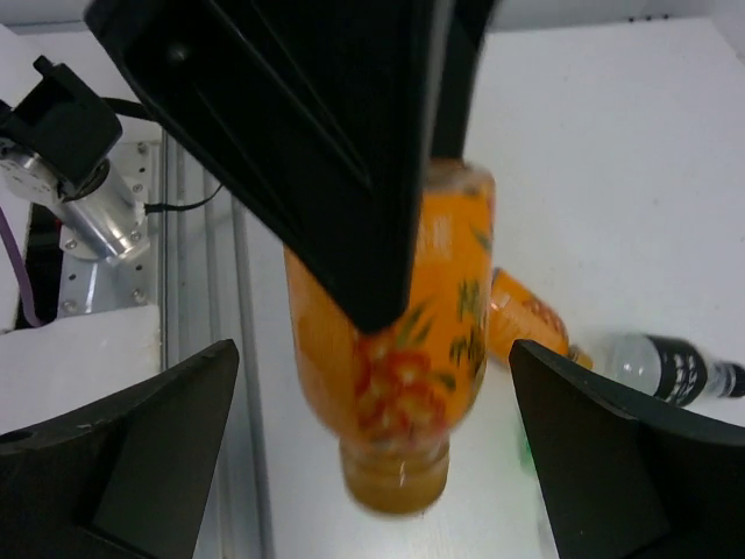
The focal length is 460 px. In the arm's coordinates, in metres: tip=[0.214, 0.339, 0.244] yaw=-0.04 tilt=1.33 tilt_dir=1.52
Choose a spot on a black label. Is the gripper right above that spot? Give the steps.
Black label: at (671, 367)
Spot straight below the gripper: (372, 354)
Error right in the image ≈ 0.246 m
Error up in the image ≈ 0.060 m (measured in the arm's xy plane; from this camera angle, the point appears below the landing spot)
Image right, in the arm's axes = (cos(yaw), sin(yaw)) = (cos(-0.04), sin(-0.04)) = (0.999, -0.040)
Image up, in the arm's axes = (-sin(yaw), cos(yaw)) = (0.040, 0.999)
Move = error right × image right + error up × image up = 0.246 × (0.999, -0.040) + 0.060 × (0.040, 0.999) = (0.248, 0.050) m
Goal = tip + move = (0.214, 0.339) + (0.248, 0.050) = (0.462, 0.389) m
Length of the move = √(0.248² + 0.050²) = 0.253 m
Lined up (within 0.02 m)? 0.253 ≥ 0.02, so no
